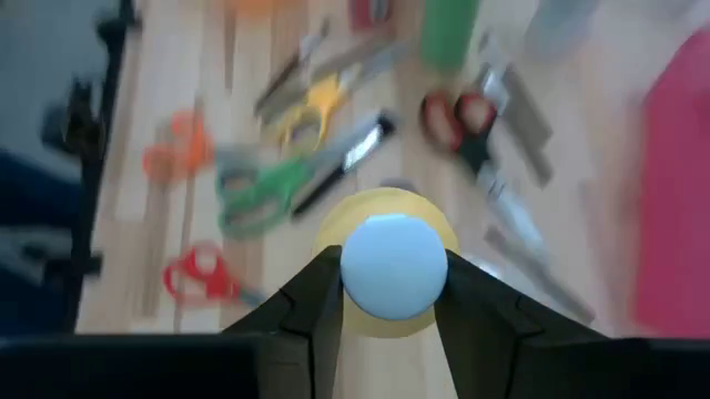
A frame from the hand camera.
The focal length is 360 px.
The white cap at pixel [393, 259] is roughly 2.6 cm across.
Between the white cap at pixel [393, 259] and the yellow-handled scissors at pixel [306, 115], the lens is nearest to the white cap.
In the real scene, the white cap at pixel [393, 259] and the yellow-handled scissors at pixel [306, 115] are separated by 31.5 cm, point to point.
